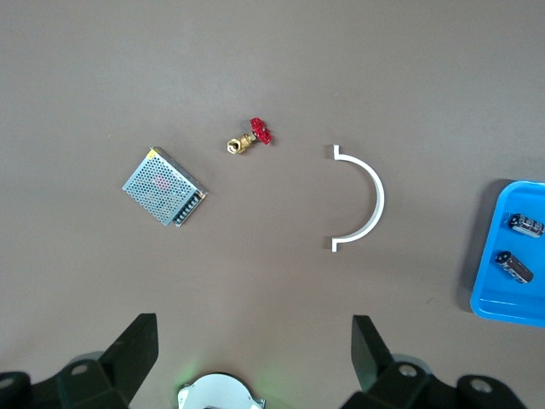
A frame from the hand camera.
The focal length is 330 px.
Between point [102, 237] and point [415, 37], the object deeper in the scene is point [102, 237].
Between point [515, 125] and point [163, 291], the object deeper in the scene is point [163, 291].
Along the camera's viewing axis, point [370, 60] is fifty-seven centimetres out.
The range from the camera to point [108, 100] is sixty-two centimetres.
